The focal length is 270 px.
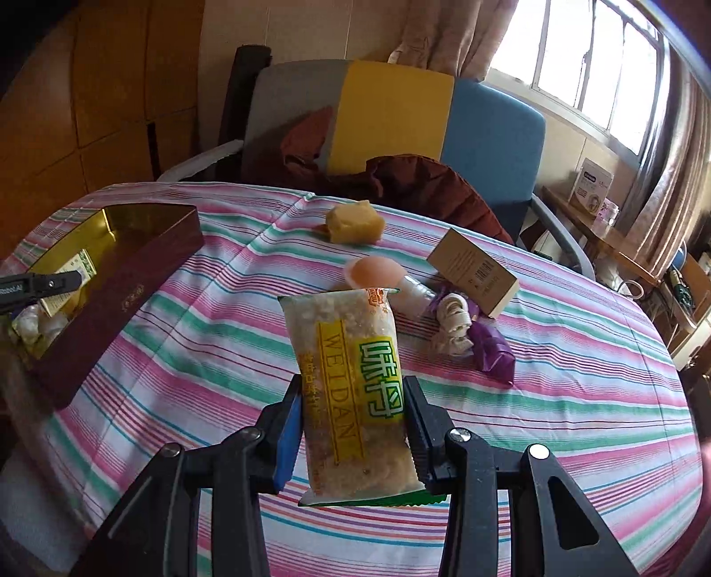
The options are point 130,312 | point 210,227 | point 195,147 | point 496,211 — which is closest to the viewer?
point 130,312

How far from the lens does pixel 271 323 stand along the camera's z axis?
237 millimetres

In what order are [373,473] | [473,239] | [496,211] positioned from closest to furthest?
[373,473]
[473,239]
[496,211]

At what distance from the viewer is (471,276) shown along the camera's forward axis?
10.58 inches

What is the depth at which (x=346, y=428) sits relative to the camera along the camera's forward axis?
0.322 ft

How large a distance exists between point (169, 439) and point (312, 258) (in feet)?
0.793

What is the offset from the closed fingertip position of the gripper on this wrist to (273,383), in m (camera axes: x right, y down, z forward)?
(-0.061, 0.019, 0.067)

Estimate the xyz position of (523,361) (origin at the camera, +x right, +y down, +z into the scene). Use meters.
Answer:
(0.182, 0.055, 0.249)

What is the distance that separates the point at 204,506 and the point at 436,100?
3.567 ft

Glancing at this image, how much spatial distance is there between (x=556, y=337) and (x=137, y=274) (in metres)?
0.484

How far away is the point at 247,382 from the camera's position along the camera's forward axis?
19.2 centimetres

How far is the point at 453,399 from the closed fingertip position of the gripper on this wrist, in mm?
120

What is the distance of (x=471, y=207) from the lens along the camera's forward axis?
53.6 centimetres

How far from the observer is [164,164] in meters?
0.948

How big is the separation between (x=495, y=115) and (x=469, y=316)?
90.1 centimetres

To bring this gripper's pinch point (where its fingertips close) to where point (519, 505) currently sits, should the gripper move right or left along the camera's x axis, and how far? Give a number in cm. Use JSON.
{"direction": "right", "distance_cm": 4.7}

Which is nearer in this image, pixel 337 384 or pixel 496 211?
pixel 337 384

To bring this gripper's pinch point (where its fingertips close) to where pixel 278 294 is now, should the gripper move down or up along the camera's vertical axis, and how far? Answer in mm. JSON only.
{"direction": "up", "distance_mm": 52}

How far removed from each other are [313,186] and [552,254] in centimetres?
136.3

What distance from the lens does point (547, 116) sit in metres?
0.763

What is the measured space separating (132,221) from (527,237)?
150.9cm

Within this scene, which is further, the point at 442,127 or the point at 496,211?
the point at 496,211

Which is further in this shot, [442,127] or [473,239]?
[442,127]

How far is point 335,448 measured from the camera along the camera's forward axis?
0.095 meters

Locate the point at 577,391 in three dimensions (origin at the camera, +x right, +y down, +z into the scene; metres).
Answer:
(0.255, 0.093, 0.223)

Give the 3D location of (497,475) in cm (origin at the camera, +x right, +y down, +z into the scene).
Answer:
(4.3, 4.9, 6.2)

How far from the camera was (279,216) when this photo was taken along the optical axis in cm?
38.6
